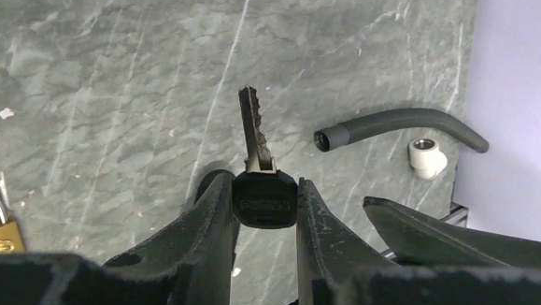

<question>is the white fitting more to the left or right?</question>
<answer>right</answer>
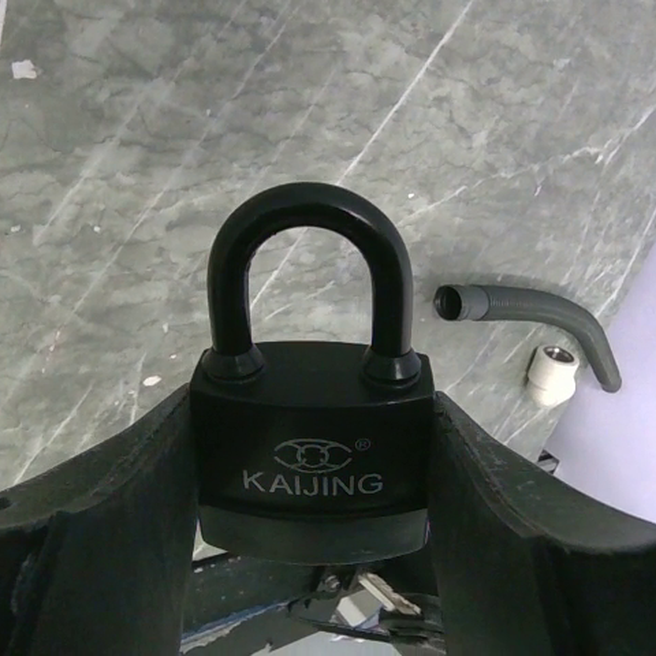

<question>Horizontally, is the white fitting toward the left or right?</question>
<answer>right</answer>
